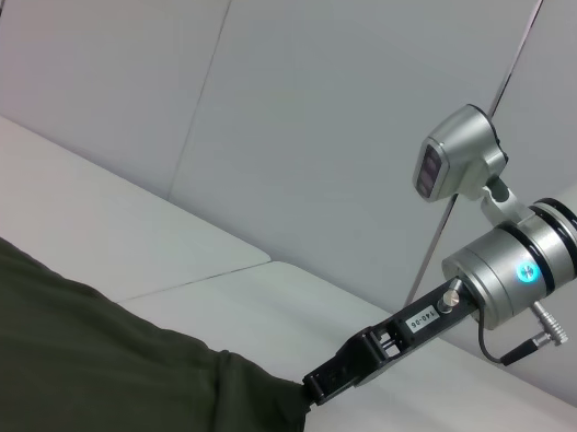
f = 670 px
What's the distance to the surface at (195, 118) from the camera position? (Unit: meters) ~0.893 m.
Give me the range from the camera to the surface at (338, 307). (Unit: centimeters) ~76.3 cm.
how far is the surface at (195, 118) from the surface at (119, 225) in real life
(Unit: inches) ~8.2 in.
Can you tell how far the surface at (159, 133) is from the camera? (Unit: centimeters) ~91.9 cm.
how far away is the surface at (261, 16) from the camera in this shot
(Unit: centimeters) ~84.0 cm.
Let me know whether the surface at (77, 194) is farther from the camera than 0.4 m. Yes.
